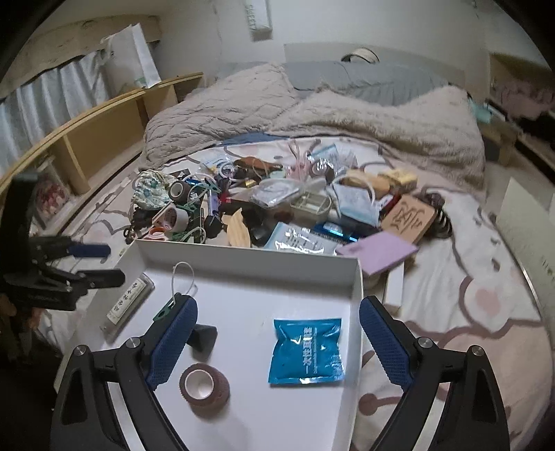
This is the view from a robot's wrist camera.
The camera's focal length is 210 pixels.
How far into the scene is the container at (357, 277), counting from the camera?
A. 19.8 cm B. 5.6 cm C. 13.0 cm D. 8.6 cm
A. 19.8 cm
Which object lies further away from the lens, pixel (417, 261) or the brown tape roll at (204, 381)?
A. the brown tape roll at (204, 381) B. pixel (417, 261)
B. pixel (417, 261)
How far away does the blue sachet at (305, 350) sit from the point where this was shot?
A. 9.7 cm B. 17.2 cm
B. 17.2 cm
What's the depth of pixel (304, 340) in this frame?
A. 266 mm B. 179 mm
B. 179 mm
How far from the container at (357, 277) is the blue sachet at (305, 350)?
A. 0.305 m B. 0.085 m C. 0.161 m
B. 0.085 m
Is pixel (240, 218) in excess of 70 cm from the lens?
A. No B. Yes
A. No
